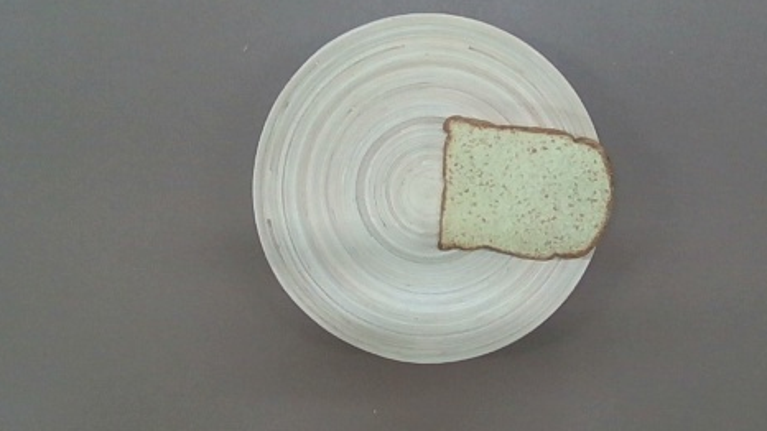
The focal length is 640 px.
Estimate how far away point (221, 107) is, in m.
0.570
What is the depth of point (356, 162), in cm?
56.4
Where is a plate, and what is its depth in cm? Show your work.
Pixel: (349, 150)
Opposite edges: (416, 360), (430, 14)
Span in the image = √((430 - 416)² + (360 - 14)²) = 346 px
Physical span ≈ 30.0 cm
Depth = focal length × physical span / span in the image = 640 × 30.0 / 346 = 55.5 cm
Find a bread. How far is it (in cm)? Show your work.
Pixel: (525, 188)
Opposite edges: (444, 182), (610, 200)
Span in the image = √((610 - 444)² + (200 - 182)²) = 167 px
Physical span ≈ 14.0 cm
Depth = focal length × physical span / span in the image = 640 × 14.0 / 167 = 53.7 cm
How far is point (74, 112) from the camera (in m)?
0.571
